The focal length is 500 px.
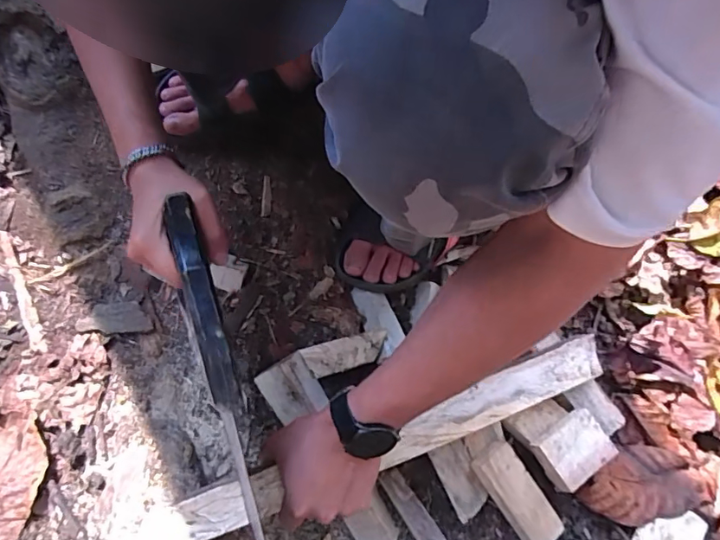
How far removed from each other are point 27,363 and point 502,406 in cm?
51.8

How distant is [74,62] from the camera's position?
0.548 metres

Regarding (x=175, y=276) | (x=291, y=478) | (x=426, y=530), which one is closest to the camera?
(x=175, y=276)

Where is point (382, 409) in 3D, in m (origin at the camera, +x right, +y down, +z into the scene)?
(0.013, 0.112, 0.413)

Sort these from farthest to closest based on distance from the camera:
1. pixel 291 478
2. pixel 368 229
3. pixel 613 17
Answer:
1. pixel 368 229
2. pixel 291 478
3. pixel 613 17

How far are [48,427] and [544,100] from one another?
1.777 ft

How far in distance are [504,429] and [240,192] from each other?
1.377 feet

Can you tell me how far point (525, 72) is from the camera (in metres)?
0.203

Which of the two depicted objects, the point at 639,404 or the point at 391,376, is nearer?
the point at 391,376

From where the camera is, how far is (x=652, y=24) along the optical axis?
21.2 cm

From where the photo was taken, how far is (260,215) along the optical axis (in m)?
0.620

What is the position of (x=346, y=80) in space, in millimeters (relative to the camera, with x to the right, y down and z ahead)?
(-8, -82, 215)

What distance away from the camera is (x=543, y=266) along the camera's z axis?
0.318m

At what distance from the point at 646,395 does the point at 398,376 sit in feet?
1.291

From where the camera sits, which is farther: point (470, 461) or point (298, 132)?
point (298, 132)

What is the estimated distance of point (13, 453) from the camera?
18.38 inches

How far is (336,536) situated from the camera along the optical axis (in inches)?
20.73

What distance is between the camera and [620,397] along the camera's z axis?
2.126ft

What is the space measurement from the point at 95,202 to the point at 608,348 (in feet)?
2.133

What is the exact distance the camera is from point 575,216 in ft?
0.898

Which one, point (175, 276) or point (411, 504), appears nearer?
point (175, 276)

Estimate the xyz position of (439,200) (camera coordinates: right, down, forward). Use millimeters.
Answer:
(33, -32, 235)

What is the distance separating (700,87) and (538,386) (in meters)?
0.412
